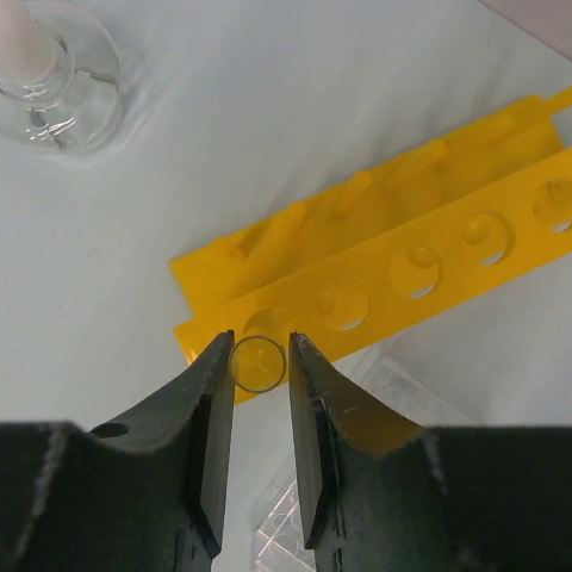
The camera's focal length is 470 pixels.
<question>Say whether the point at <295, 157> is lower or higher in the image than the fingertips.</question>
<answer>higher</answer>
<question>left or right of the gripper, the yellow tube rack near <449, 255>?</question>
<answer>right</answer>
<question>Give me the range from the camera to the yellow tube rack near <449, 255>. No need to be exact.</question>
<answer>19cm</answer>
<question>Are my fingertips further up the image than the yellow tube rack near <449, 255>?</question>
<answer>no</answer>
